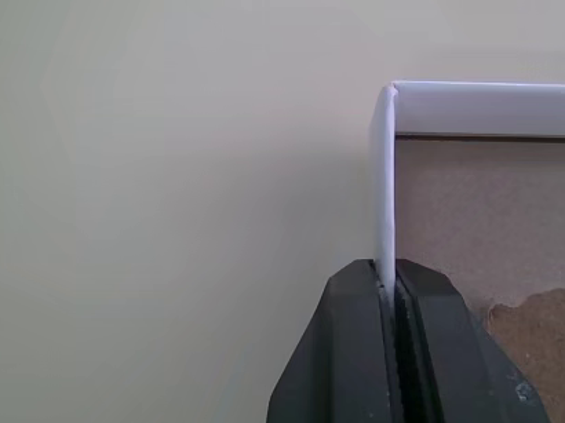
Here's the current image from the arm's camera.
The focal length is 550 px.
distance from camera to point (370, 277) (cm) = 8.3
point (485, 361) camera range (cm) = 6.3
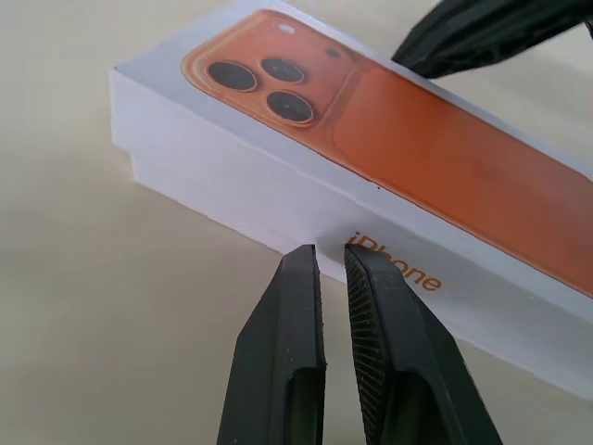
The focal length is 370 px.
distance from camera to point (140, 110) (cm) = 9.6
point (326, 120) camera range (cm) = 10.8
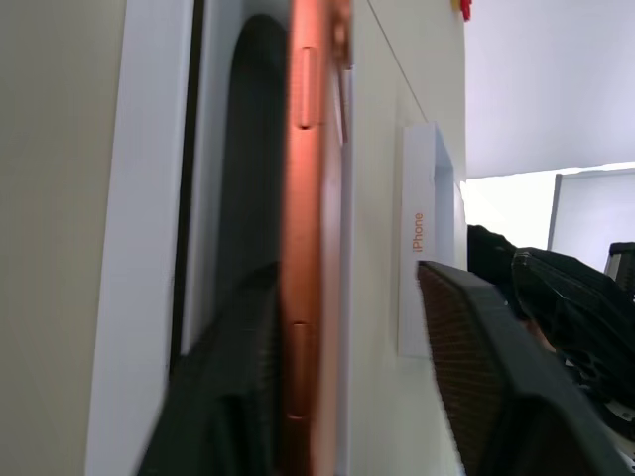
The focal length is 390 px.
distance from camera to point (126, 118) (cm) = 8.9
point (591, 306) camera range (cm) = 13.7
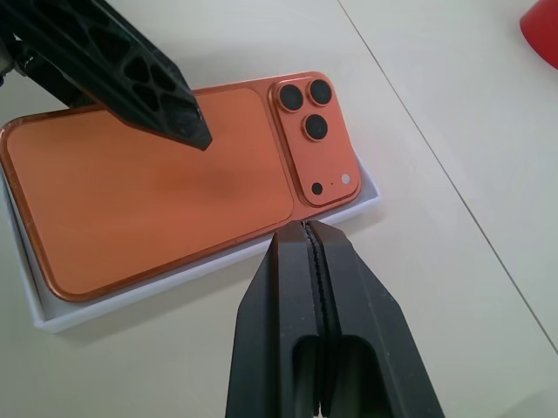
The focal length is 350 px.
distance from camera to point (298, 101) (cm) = 18.2
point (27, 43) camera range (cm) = 10.2
